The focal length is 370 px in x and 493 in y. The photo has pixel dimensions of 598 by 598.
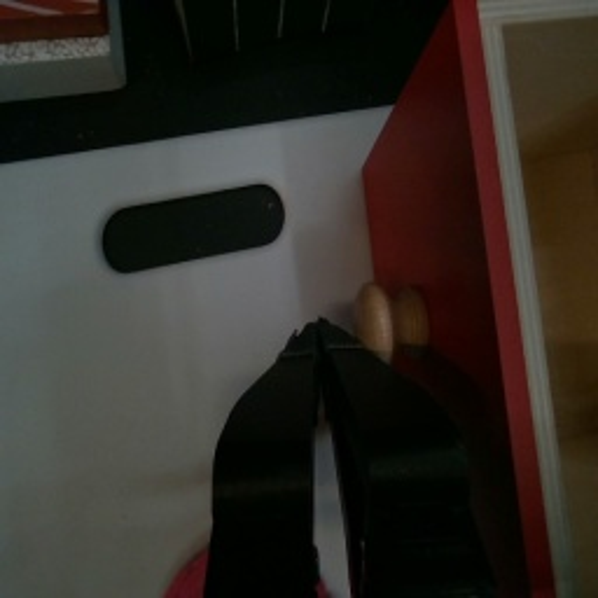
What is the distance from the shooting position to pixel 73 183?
156mm

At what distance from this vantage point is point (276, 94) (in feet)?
0.553

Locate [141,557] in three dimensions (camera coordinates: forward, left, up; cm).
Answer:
(15.0, 6.4, -8.0)

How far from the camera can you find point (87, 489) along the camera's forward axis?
0.149 m

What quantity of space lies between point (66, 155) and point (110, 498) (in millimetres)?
111

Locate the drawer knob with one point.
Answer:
(381, 316)

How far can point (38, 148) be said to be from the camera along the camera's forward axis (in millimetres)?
155

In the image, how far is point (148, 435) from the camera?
0.503 feet

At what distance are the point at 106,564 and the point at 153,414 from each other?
0.048 meters

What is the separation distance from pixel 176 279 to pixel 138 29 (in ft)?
0.286

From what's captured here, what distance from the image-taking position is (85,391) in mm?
152

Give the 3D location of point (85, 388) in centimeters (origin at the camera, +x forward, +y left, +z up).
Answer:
(15.2, 8.9, -2.8)

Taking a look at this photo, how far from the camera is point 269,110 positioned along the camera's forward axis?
0.550ft

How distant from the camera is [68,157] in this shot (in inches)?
6.17
